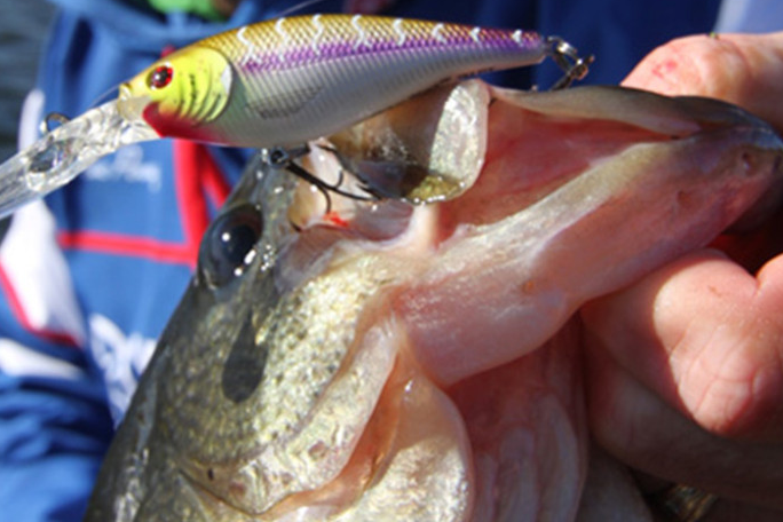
(1) How far is it from the fishing lure at <265, 93> over to the treble hook at <306, 175>?
Solution: Around 35 mm.
(2) What's the depth of the treble hook at <306, 175> in this frame?
Solution: Around 273 mm.
(3) What's the spatial distance between the spot at <492, 385> and the lure lip at <49, 163>?
Solution: Around 89 mm.
(4) Report the depth value at the fishing lure at <265, 93>.
Solution: Around 242 mm.
(5) What is the distance between the spot at <608, 153> and the spot at <513, 171>, measured point to point?
Solution: Around 17 mm.
(6) What's the depth to the lure lip at <49, 163>?
Solution: Around 247 mm.
(7) Distance from camera to the spot at <393, 251>: does it exceed 100 mm?
Solution: Yes.
